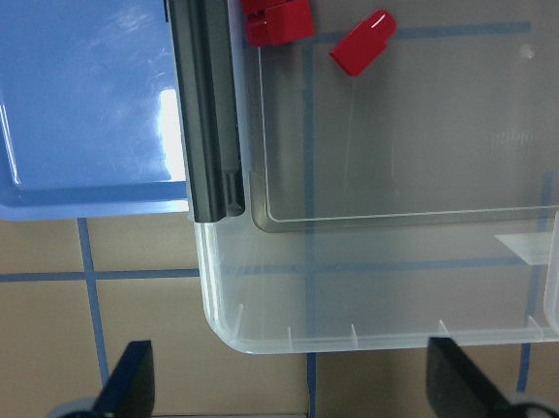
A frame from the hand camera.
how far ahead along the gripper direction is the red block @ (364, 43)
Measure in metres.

In the pointing direction, the distance still to close between the jaws and the red block @ (364, 43) is 0.241 metres.

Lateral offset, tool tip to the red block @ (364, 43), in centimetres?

To line the gripper up with the red block @ (364, 43), it needs to move 8.1 centimetres to the right.

